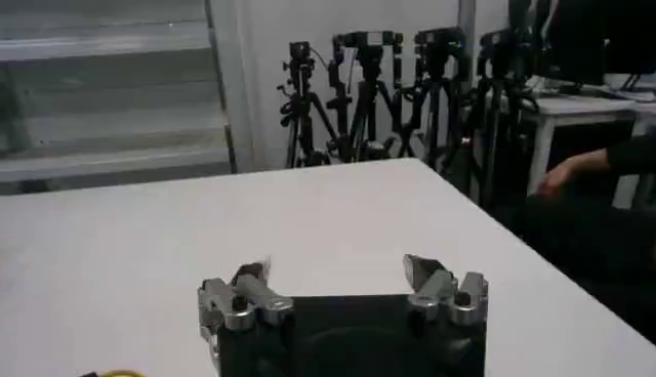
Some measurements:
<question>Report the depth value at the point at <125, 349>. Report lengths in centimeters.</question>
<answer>29.9 cm</answer>
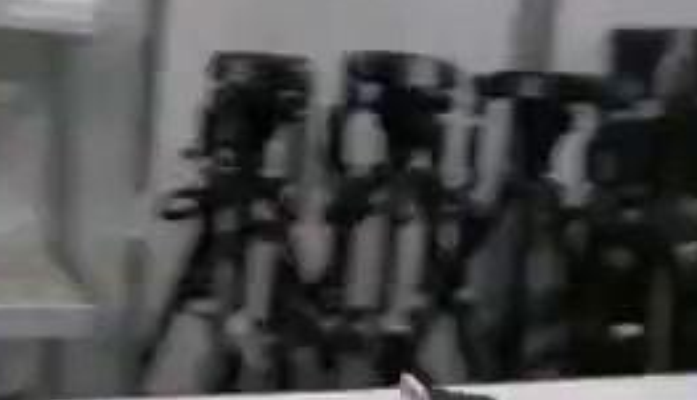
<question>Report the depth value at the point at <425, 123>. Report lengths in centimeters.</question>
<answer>139.5 cm</answer>
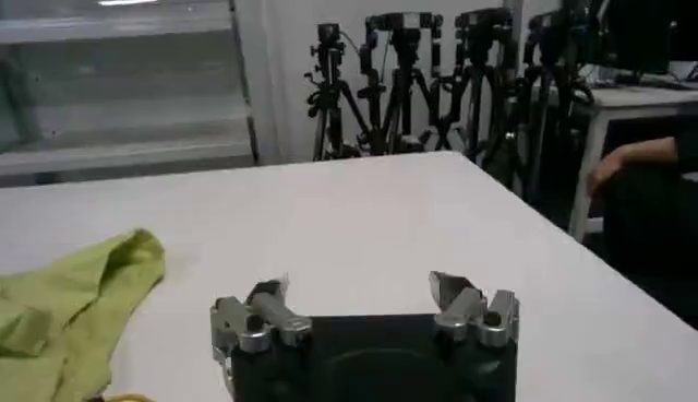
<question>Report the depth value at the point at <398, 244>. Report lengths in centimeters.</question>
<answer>41.7 cm</answer>
